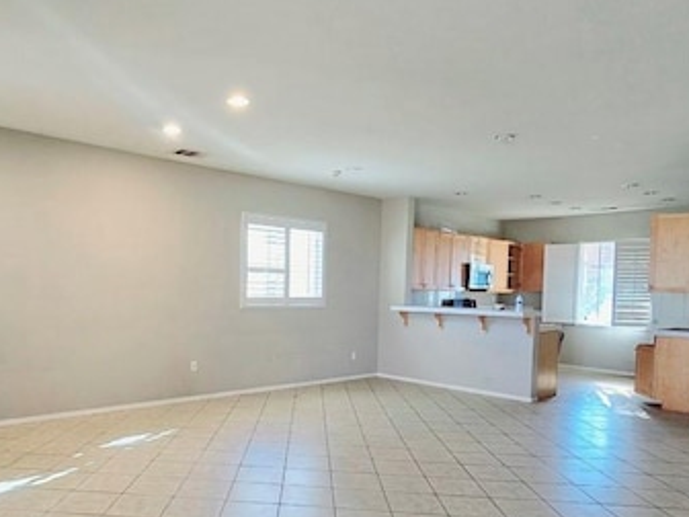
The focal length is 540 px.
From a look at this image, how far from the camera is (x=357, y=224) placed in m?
8.02

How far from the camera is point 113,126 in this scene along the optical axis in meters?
4.46

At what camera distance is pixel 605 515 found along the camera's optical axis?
343 cm

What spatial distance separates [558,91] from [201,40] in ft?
7.98

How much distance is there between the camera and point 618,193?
26.9 ft

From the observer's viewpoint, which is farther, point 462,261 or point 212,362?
point 462,261

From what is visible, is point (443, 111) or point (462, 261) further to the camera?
point (462, 261)

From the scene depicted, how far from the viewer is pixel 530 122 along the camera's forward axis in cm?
477

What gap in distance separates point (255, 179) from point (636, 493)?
480 centimetres

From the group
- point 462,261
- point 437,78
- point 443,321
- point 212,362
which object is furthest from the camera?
point 462,261

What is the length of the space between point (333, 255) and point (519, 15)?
4.88m

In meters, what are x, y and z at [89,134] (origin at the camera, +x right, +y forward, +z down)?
(-2.35, 4.69, -1.13)

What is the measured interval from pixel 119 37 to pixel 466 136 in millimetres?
3157

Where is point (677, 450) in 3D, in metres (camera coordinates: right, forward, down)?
(2.74, 5.08, 1.67)

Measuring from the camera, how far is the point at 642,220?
9.91 m

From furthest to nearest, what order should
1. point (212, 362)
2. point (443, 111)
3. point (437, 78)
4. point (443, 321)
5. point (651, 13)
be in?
point (443, 321)
point (212, 362)
point (443, 111)
point (437, 78)
point (651, 13)

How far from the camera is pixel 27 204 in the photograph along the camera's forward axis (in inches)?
179

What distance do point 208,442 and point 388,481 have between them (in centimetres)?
155

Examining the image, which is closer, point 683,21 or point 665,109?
point 683,21

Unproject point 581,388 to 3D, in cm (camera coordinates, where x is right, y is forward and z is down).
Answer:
(314, 807, 185)

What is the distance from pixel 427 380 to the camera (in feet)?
25.5

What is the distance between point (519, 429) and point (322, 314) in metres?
2.94

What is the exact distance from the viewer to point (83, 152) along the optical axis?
500 cm
